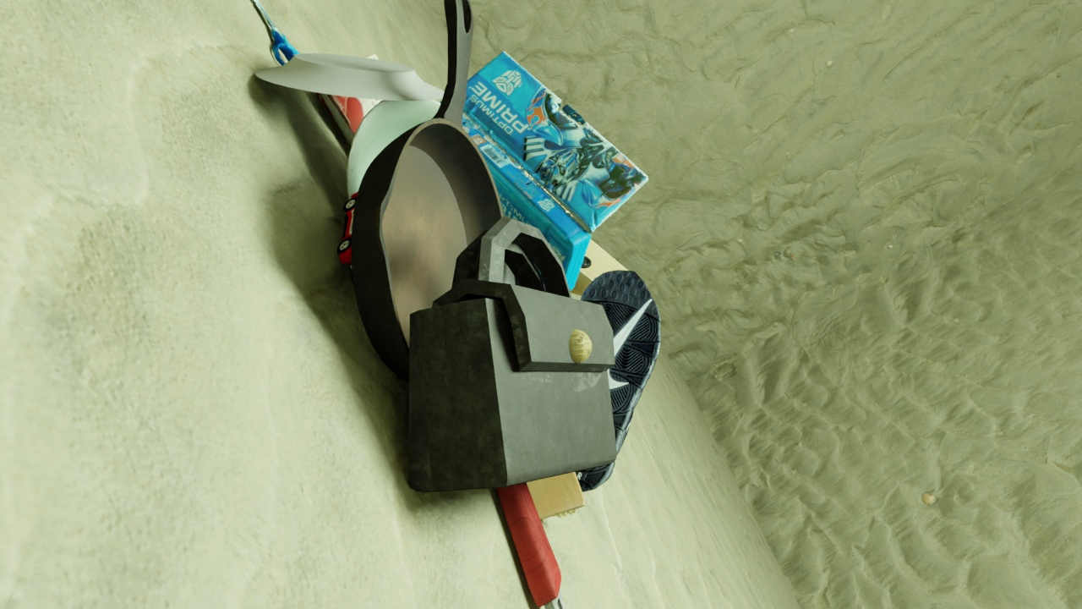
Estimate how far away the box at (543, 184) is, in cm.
82.6
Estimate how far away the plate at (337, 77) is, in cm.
71.8
